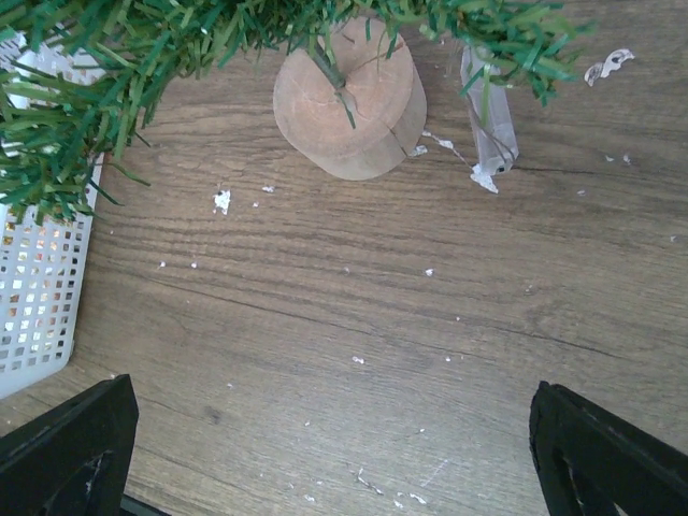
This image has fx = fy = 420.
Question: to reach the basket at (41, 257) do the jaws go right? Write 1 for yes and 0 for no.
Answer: 0

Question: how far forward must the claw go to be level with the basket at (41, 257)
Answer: 22.2cm

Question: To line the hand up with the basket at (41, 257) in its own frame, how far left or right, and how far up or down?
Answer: left 24.2cm, down 6.7cm

